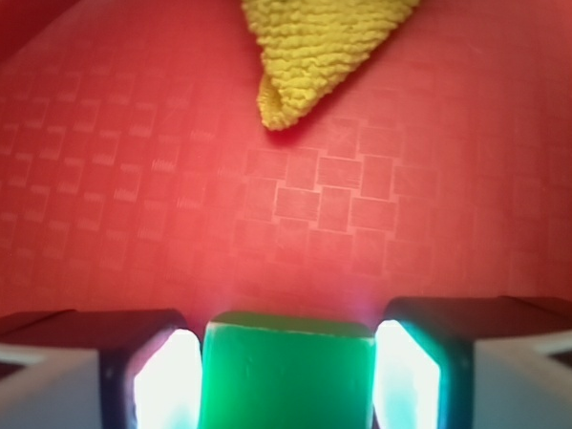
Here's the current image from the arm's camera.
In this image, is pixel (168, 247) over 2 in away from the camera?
yes
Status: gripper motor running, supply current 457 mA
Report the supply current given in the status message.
The supply current is 457 mA.
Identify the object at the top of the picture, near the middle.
It is a piece of yellow textured cloth with a small loop at its corner.
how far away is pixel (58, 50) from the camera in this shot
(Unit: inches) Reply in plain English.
Roughly 3.5 in.
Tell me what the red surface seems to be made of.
Woven-textured plastic or vinyl
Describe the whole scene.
A close-up view shows a red surface with a woven, brick-like texture. The corner of a yellow cloth pokes in from the top, and a bright green block-shaped object sits at the bottom between two dark and pale gripper fingers.
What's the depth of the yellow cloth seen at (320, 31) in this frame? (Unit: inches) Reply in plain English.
Looks like 2.9 in.
